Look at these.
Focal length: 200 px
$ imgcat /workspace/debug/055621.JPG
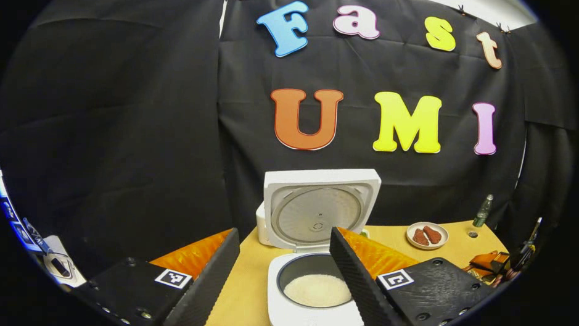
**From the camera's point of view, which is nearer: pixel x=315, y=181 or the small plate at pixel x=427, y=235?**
pixel x=315, y=181

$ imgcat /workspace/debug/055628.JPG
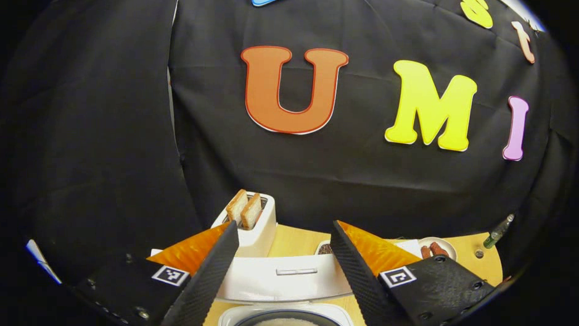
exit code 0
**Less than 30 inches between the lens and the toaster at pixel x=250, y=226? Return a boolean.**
True

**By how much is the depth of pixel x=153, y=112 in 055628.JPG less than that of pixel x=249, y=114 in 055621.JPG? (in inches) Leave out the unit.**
13.5

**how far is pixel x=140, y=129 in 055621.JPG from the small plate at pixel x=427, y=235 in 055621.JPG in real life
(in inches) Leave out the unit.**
45.4

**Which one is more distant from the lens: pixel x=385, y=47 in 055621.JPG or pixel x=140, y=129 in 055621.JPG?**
pixel x=385, y=47 in 055621.JPG

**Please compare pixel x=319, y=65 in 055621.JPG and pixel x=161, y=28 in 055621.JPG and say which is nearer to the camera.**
pixel x=161, y=28 in 055621.JPG

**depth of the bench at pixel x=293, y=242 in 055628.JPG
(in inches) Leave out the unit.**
22.3

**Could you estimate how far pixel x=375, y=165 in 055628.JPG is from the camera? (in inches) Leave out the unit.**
22.6

